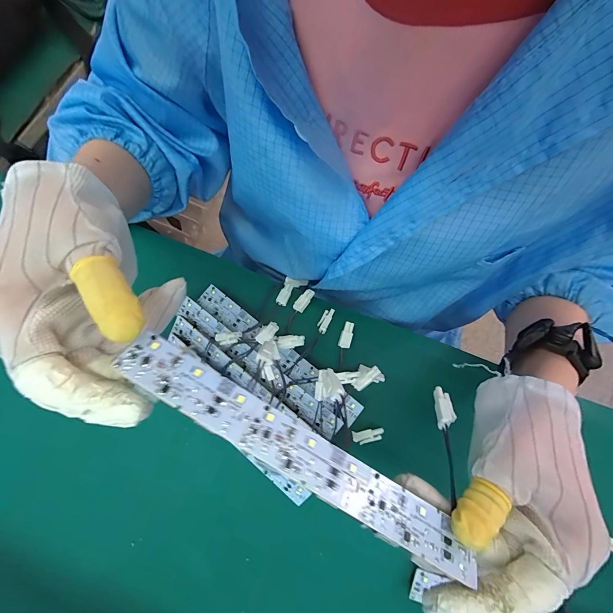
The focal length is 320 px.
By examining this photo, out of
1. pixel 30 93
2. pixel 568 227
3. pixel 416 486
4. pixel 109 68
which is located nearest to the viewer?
pixel 416 486

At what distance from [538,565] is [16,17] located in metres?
0.722

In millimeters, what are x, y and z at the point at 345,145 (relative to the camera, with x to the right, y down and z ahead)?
(26, -106, 208)

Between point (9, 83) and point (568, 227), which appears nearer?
point (568, 227)

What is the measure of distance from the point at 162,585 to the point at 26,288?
463mm

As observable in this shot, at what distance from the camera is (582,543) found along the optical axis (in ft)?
0.496

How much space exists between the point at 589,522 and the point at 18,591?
0.575 metres

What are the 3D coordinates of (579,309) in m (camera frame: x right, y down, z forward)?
(0.243, 0.003, 0.281)

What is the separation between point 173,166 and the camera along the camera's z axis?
12.62 inches

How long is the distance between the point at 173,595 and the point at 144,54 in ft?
1.966

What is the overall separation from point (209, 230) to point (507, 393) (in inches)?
30.64

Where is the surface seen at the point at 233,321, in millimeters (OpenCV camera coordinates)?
(-73, 15, 317)

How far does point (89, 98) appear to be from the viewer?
274 millimetres

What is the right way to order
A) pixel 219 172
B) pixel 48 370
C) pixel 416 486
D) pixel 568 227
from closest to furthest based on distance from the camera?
pixel 48 370 → pixel 416 486 → pixel 568 227 → pixel 219 172

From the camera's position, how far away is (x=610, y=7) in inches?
4.94

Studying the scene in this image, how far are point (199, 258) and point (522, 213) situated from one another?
13.47 inches

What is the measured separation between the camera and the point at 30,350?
0.441 ft

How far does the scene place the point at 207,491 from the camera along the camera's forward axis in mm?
463

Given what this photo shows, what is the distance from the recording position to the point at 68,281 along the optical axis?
0.502 ft

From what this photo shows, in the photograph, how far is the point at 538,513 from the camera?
6.45 inches

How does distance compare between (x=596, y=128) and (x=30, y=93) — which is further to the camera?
(x=30, y=93)

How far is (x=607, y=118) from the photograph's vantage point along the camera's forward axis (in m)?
0.145
